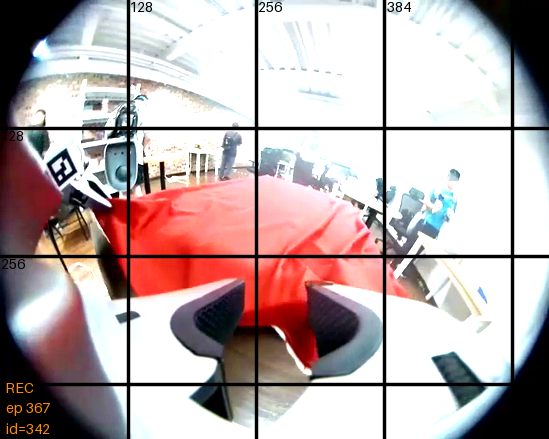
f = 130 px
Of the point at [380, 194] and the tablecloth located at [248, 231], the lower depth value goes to the tablecloth located at [248, 231].
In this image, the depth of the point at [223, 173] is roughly 3.49 metres.
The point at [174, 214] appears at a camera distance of 0.32 metres.
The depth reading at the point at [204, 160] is 3.77 metres.
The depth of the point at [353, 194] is 1.60 metres.
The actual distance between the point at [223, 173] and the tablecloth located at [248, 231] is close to 3.68 metres.
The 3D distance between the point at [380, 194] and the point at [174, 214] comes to 3.91 metres.
